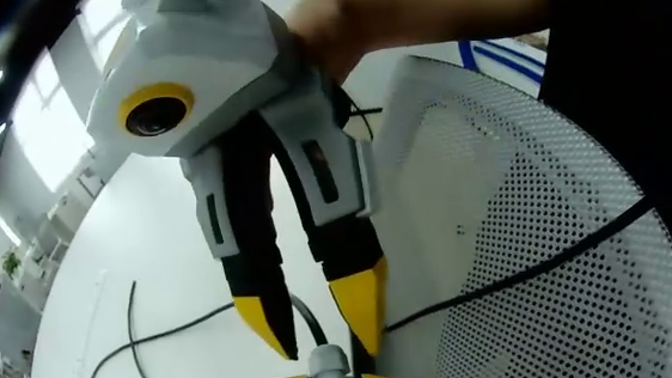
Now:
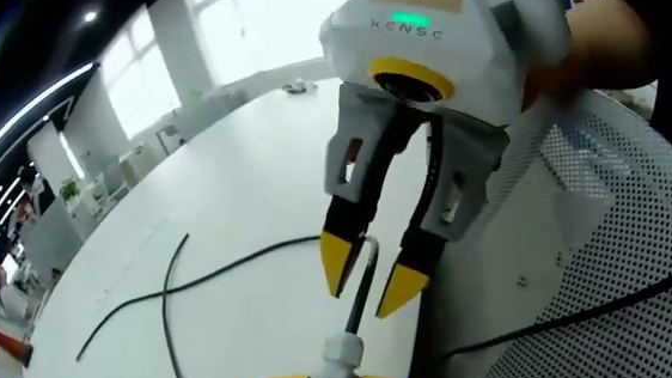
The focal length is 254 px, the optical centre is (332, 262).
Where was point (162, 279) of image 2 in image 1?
[125, 331]
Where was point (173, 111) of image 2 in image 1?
[89, 151]
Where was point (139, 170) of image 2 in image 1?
[70, 222]
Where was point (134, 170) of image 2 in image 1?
[65, 223]
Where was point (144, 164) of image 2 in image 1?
[73, 214]
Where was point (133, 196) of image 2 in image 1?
[72, 254]
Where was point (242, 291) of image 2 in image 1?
[197, 326]
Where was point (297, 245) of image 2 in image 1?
hidden
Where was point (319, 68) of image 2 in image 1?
hidden
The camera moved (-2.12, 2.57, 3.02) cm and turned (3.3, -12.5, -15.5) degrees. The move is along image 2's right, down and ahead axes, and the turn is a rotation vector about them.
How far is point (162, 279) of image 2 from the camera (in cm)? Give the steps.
Same point in image 1: (125, 331)
Lens distortion: too large to triangulate
Depth ≈ 36.1 cm
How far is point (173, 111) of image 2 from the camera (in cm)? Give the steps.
Same point in image 1: (89, 151)
Lens distortion: too large to triangulate
Depth ≈ 225.3 cm
